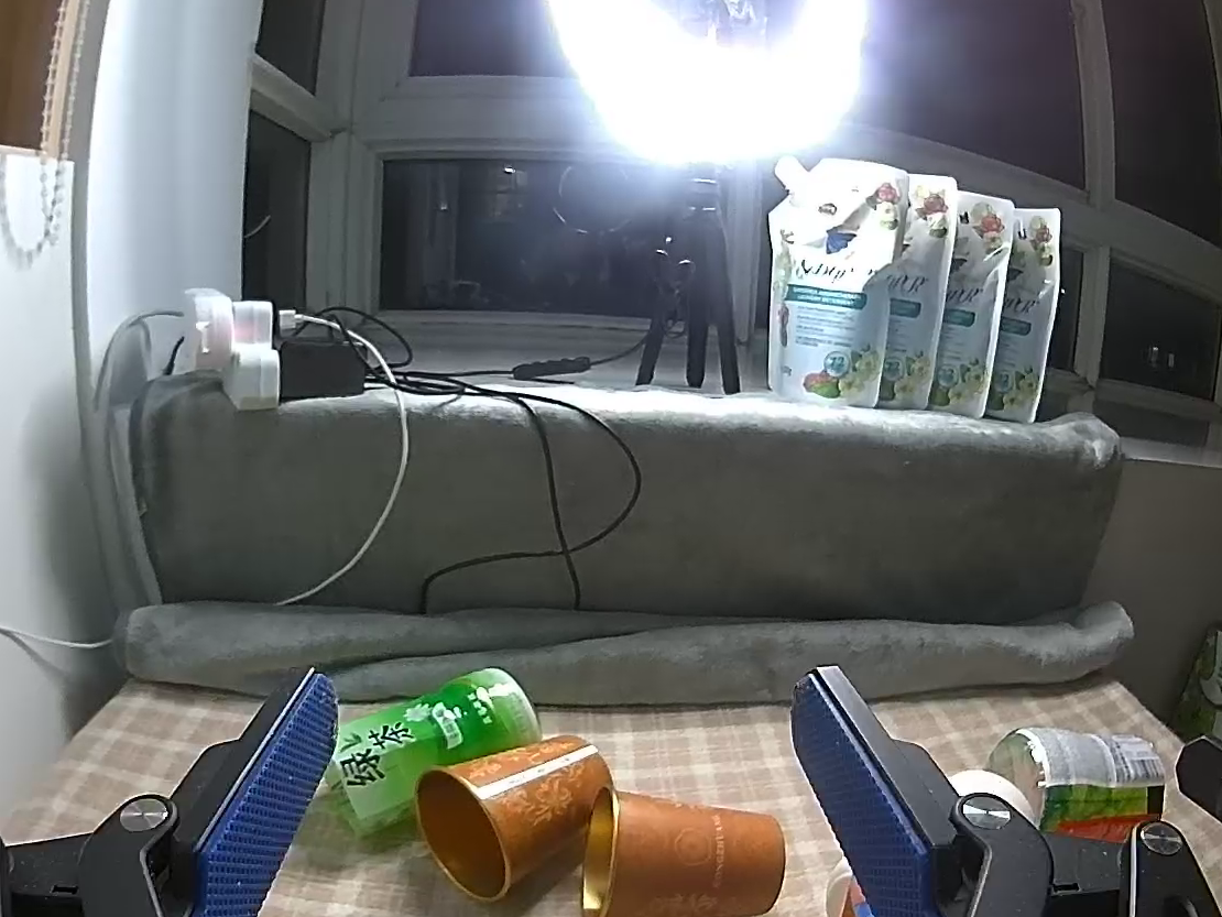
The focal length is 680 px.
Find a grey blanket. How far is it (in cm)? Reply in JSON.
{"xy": [568, 656], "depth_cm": 43.8}
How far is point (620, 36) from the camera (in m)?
0.44
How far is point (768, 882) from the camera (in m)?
0.25
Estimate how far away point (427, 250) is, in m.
1.15
